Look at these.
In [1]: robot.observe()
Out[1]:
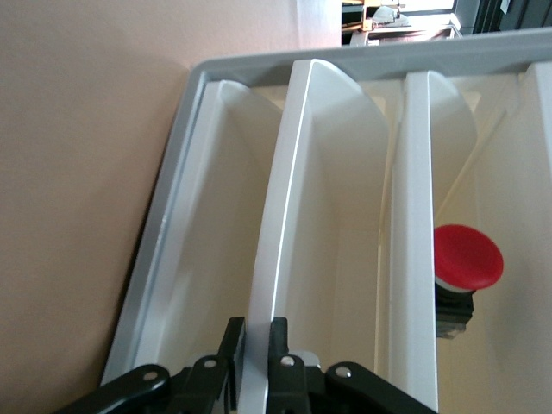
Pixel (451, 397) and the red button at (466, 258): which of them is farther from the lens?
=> Pixel (451, 397).
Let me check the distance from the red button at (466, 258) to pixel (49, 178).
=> Approx. 0.193 m.
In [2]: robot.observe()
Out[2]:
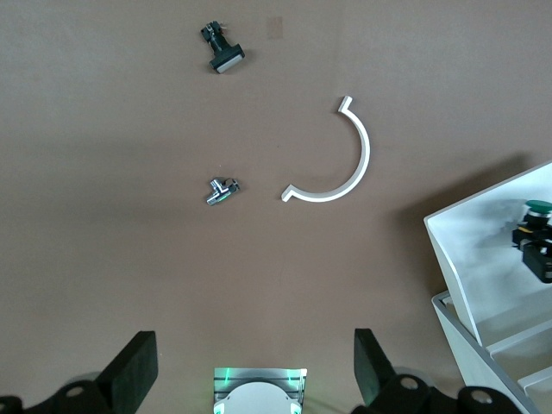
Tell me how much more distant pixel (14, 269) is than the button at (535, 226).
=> Approx. 0.107 m.
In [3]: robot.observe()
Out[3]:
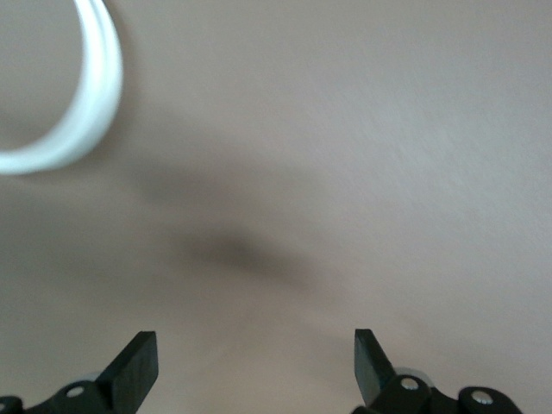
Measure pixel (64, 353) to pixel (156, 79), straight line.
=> Approx. 0.242 m.
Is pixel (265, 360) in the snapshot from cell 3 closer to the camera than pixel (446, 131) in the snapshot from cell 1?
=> No.
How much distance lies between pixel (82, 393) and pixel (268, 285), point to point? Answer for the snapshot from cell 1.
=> Approx. 0.104 m.
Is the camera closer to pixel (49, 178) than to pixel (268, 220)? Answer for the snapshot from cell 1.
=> Yes.
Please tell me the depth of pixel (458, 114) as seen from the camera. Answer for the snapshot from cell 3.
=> Approx. 0.232 m.
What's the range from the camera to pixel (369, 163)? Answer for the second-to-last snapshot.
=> Approx. 0.565 m.
